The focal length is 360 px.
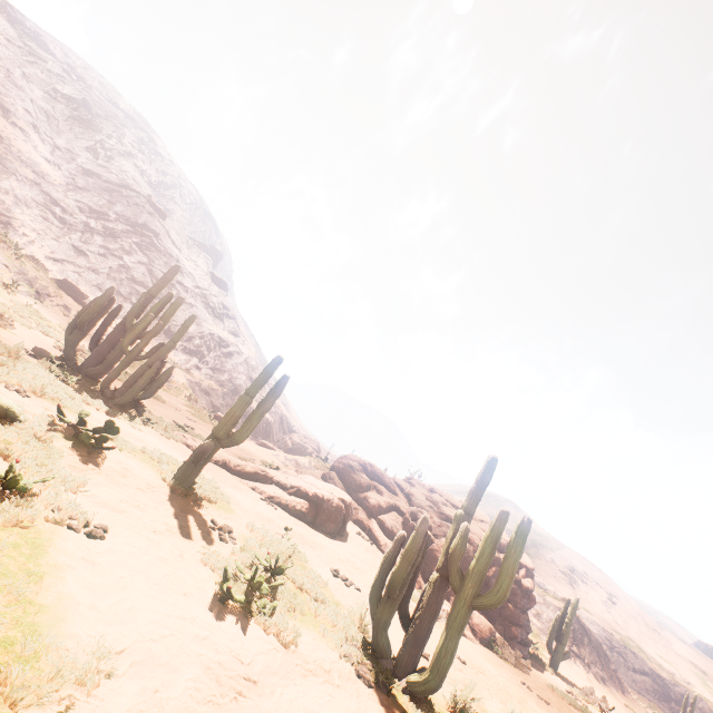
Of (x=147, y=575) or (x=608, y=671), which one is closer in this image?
(x=147, y=575)

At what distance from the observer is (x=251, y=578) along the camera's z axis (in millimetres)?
4867

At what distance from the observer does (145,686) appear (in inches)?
104

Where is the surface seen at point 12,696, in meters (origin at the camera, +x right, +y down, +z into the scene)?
(-1.94, 1.92, 2.01)

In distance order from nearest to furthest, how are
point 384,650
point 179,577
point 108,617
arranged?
point 108,617 → point 179,577 → point 384,650

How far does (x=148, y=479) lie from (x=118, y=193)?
204 ft

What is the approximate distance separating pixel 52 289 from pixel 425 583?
1122 inches

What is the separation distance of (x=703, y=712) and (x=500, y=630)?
160ft

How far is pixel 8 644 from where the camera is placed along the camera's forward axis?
230cm

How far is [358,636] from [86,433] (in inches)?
225

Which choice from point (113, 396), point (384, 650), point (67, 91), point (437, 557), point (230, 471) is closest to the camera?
point (384, 650)

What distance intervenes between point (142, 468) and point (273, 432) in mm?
42283

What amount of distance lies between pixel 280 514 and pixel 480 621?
821 cm

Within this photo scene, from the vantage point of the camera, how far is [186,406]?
24.4m

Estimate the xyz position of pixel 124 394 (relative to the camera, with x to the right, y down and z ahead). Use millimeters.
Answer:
(-7417, 1227, 11383)

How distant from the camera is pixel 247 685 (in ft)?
11.0

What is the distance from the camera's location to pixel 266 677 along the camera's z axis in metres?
3.65

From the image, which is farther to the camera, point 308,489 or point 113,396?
point 308,489

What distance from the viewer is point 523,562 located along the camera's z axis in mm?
18562

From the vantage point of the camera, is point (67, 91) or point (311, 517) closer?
point (311, 517)

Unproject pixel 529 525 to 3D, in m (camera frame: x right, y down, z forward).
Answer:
(2.73, 2.66, 5.62)

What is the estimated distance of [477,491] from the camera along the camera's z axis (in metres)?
6.60

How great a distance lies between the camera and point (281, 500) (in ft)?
41.2
